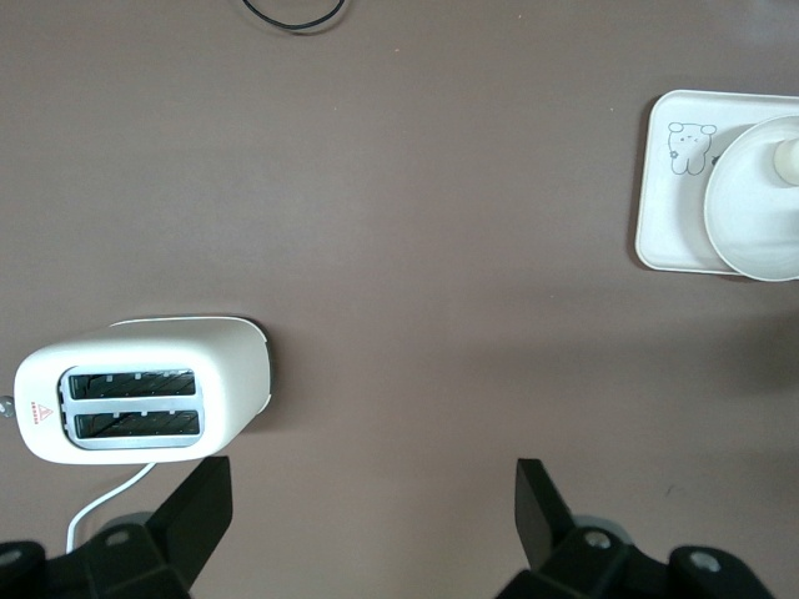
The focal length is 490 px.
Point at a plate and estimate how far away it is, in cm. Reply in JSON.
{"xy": [750, 205], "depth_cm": 60.8}
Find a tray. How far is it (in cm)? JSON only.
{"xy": [694, 125], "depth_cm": 59.8}
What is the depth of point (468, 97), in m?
0.599
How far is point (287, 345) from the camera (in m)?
0.636
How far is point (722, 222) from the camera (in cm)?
61.1
